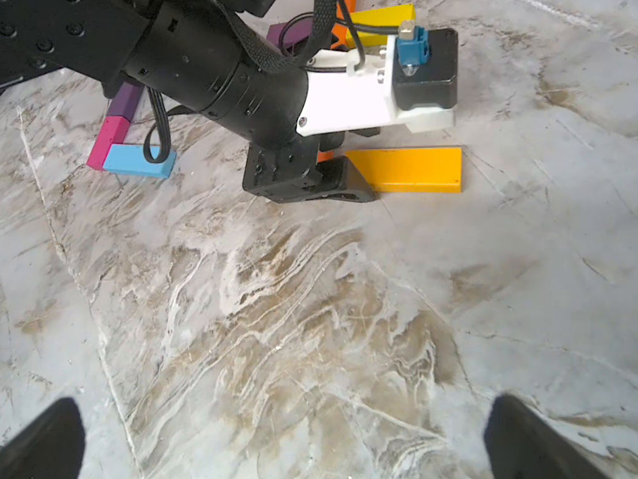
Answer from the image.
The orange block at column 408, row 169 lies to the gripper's right.
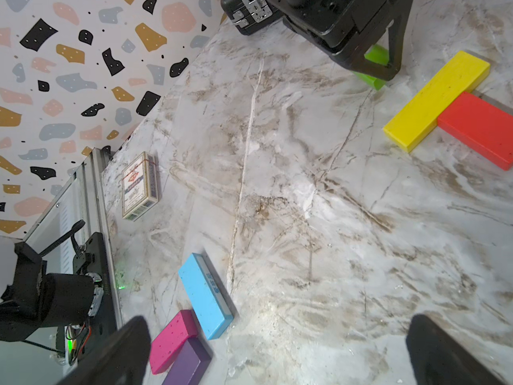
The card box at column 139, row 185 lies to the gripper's left.
